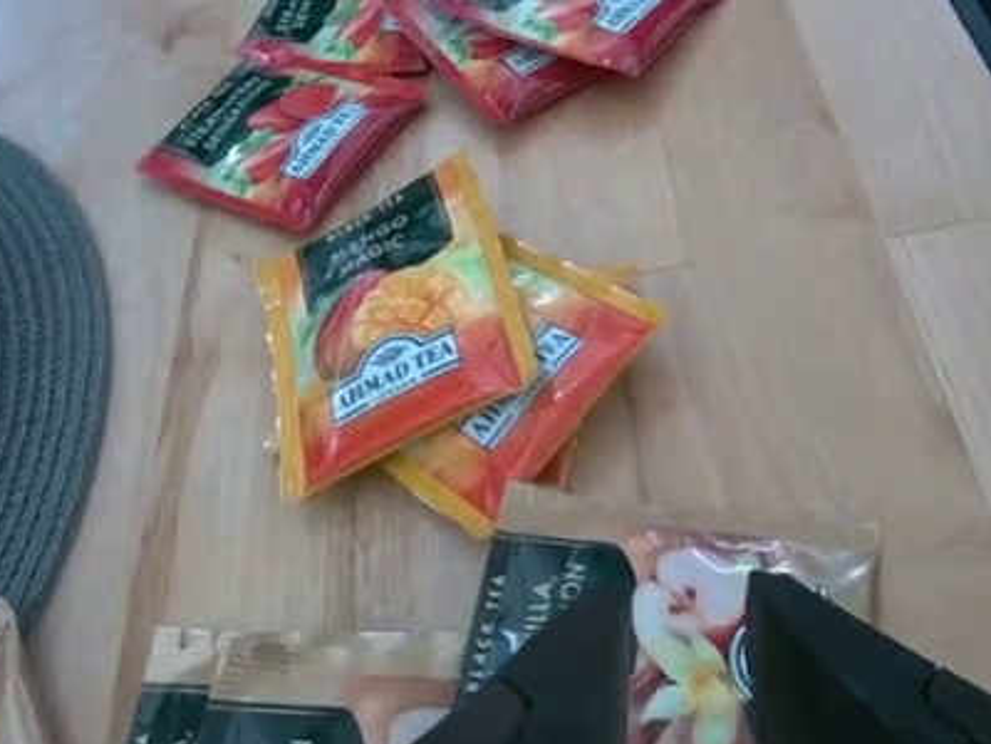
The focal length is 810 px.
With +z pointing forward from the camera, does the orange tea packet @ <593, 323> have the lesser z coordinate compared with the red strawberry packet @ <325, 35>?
yes

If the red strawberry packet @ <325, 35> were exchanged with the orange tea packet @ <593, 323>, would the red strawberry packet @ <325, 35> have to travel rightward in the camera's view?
yes

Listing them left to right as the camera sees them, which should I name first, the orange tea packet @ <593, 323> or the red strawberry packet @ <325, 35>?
the red strawberry packet

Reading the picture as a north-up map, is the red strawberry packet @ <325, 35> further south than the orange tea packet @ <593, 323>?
no

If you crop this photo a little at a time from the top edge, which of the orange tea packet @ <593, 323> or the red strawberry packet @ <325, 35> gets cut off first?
the red strawberry packet

